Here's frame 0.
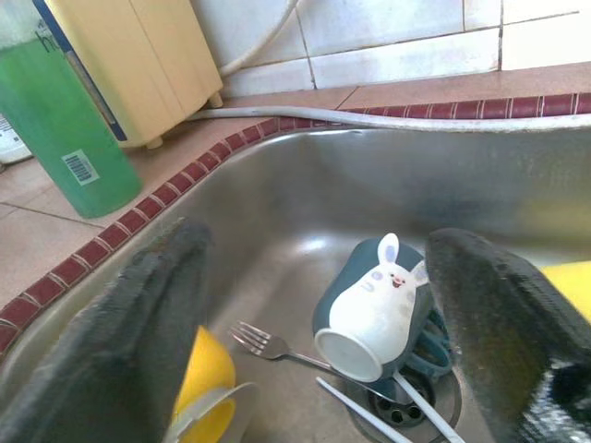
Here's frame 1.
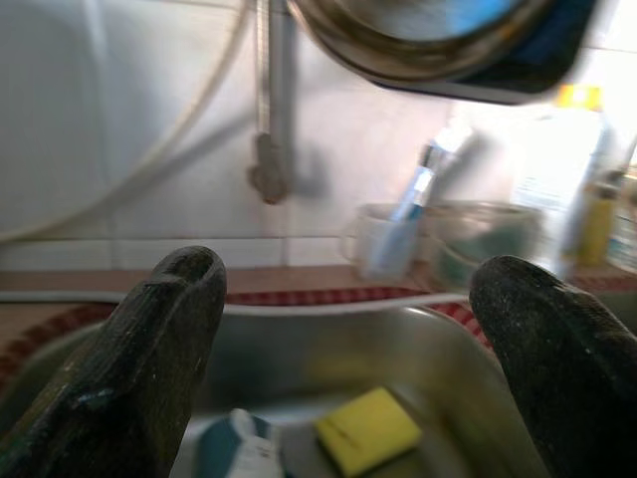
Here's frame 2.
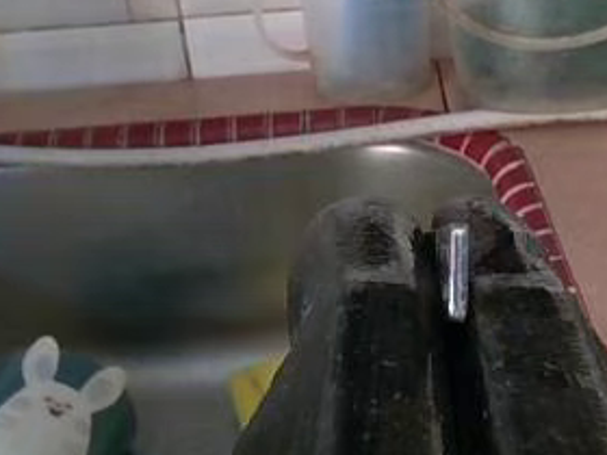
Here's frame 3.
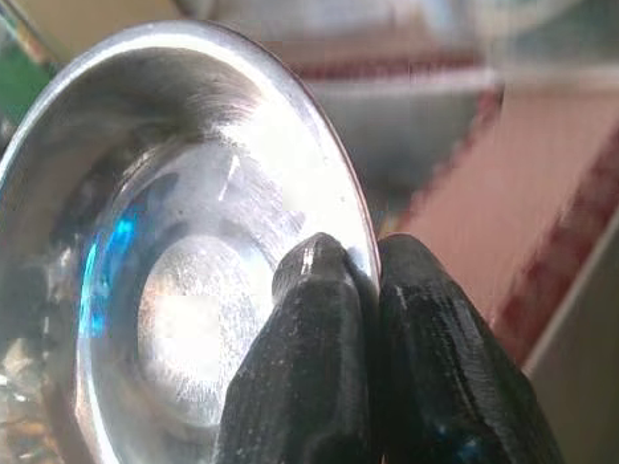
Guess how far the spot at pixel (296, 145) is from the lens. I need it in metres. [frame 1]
Around 0.444 m
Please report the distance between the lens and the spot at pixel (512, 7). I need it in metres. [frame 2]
Around 0.381 m
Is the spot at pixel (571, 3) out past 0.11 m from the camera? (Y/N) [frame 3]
Y
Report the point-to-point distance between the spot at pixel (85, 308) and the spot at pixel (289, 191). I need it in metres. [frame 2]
Around 0.139 m
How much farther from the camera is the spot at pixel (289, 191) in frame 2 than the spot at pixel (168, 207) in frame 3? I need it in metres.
0.295 m
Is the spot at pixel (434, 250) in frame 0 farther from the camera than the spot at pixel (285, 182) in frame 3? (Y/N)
N
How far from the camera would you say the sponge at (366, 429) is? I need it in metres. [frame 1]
Around 0.424 m
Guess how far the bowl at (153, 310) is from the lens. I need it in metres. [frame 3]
Around 0.168 m
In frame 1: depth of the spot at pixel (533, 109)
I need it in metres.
Around 0.480 m
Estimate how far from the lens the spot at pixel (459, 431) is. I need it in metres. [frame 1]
Around 0.402 m
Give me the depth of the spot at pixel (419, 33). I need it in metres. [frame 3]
Around 0.407 m
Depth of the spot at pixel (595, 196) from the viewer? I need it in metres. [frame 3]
Around 0.213 m
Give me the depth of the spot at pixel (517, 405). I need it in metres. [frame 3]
Around 0.060 m
